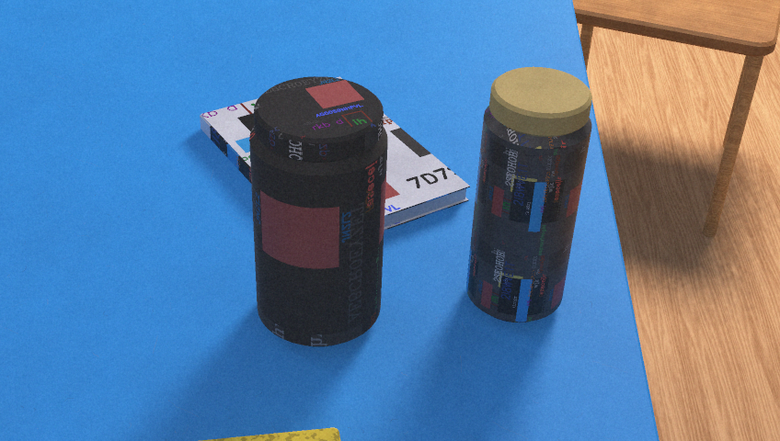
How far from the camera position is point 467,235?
0.743 meters

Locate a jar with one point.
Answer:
[318,209]

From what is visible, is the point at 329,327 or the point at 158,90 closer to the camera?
the point at 329,327

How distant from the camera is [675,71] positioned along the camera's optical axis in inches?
114.61

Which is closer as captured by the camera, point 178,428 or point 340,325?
point 178,428

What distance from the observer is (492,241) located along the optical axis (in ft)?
2.089

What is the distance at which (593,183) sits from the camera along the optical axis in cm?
80.1

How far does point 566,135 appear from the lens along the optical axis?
59.3 centimetres

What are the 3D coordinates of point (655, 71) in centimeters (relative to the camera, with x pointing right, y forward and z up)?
(71.4, 290.7, 40.2)

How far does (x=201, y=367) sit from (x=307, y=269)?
9.0 centimetres

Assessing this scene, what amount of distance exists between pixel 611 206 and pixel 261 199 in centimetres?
29.4

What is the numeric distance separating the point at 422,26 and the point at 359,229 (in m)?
0.447

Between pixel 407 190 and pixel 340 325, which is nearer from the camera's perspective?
pixel 340 325

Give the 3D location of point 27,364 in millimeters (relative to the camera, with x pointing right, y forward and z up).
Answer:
(-210, 626, -83)

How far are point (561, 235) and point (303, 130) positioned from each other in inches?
6.69

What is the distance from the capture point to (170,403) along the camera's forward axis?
0.605m

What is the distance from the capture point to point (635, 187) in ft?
8.034

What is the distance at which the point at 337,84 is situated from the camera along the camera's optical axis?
60.5 cm
